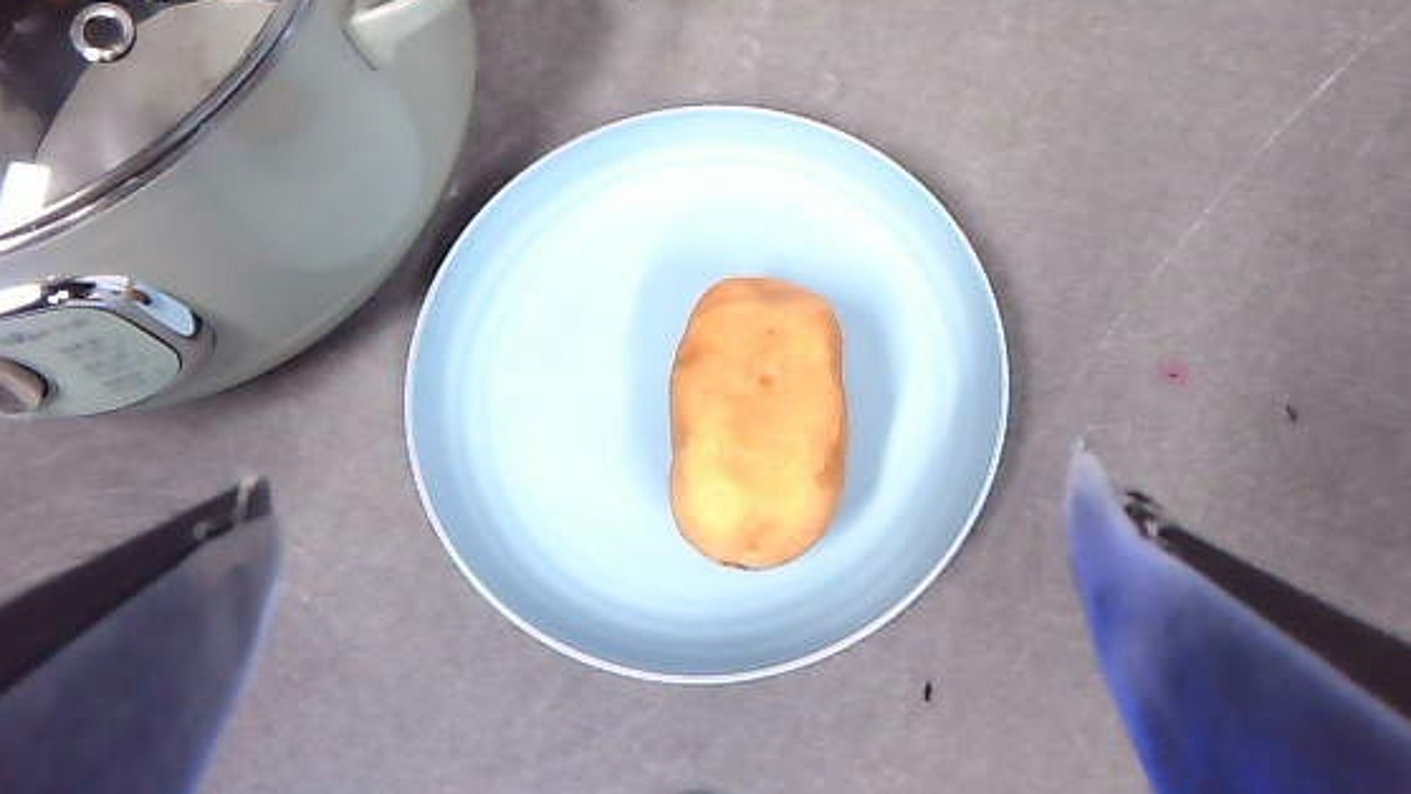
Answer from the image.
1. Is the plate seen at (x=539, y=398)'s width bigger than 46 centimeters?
no
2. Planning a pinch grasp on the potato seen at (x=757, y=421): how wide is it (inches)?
Looks like 2.1 inches.
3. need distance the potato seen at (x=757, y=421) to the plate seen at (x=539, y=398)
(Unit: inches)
They're about 3.8 inches apart.
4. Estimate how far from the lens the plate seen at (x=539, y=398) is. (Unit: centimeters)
40.1 centimeters, roughly.
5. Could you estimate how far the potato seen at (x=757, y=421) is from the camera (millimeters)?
Roughly 336 millimeters from the viewpoint.
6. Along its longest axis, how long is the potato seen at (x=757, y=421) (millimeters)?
89 millimeters, roughly.
